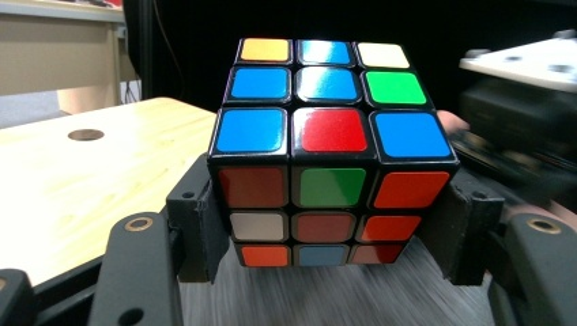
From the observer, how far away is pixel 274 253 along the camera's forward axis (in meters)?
0.108

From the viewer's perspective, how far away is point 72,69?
1485 mm

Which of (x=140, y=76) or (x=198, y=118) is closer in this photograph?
(x=198, y=118)

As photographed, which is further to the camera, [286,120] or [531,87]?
[531,87]

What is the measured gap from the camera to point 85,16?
1428 mm

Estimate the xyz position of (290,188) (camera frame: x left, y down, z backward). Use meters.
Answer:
(-0.001, 0.007, -0.080)

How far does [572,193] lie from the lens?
0.534ft

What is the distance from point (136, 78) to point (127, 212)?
171.1cm

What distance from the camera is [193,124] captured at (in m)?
0.570

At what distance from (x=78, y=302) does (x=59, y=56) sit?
5.892ft

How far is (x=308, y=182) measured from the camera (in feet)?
0.256

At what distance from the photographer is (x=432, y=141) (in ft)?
0.251

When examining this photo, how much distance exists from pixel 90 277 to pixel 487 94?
21.3cm

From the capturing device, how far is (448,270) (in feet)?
0.258

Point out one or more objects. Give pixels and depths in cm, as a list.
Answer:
- puzzle cube (331,146): 7.5 cm

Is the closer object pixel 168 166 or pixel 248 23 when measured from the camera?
pixel 168 166

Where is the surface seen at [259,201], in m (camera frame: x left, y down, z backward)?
(0.008, 0.011, -0.084)

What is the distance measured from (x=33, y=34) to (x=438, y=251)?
1.776 meters
